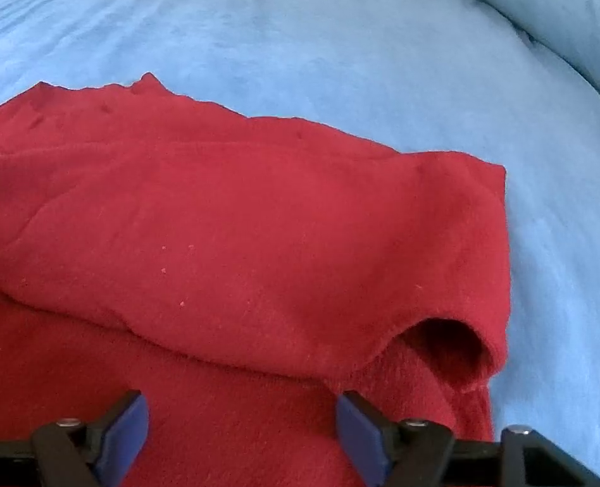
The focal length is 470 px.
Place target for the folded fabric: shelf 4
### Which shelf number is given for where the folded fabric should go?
Shelf 4

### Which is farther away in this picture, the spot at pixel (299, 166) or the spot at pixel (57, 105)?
The spot at pixel (57, 105)

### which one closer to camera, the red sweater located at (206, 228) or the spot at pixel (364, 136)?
The red sweater located at (206, 228)

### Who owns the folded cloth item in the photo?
Can't tell from the photo

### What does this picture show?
A folded piece of red fabric lies on a light blue, soft-looking surface, with two gripper fingers at the bottom edge.

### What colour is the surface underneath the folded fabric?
Light blue

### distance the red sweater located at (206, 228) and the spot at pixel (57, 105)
17.0 centimeters

